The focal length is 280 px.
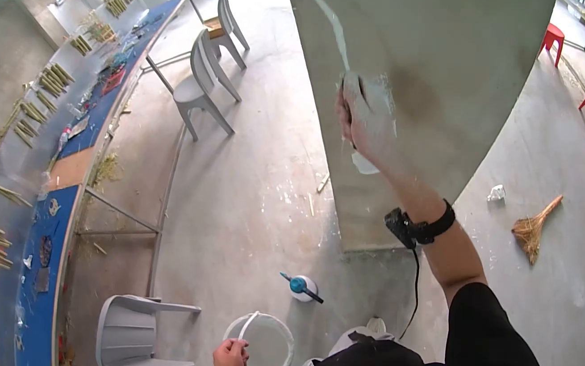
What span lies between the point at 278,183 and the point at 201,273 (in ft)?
2.652

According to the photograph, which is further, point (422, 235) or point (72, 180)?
point (72, 180)

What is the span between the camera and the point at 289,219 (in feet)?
5.734

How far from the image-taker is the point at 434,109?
0.542m

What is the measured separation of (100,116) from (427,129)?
5.972ft

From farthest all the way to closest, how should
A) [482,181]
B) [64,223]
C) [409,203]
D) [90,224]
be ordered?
[90,224] > [482,181] > [64,223] > [409,203]

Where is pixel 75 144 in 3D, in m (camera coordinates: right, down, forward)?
(-1.438, -0.295, 1.395)

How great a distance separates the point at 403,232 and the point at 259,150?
173.8 centimetres

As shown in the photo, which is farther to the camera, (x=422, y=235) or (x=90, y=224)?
(x=90, y=224)

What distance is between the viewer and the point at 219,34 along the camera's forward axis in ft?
7.737

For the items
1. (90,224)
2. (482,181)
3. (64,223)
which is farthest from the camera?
(90,224)

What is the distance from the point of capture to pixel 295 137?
2.114 meters

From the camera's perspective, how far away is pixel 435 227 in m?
0.352

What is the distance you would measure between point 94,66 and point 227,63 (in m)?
1.418

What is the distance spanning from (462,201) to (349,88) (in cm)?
170.0

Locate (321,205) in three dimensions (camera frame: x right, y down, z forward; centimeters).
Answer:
(18.7, 14.1, 174.9)

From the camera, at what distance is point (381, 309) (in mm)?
1376

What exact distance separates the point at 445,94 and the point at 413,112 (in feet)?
0.283

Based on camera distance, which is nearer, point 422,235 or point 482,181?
point 422,235

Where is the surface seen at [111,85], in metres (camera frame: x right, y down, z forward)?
(-1.346, -0.764, 1.636)

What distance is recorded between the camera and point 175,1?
2.307 metres

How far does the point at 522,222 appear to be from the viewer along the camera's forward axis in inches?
54.07

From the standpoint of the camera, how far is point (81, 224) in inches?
84.26
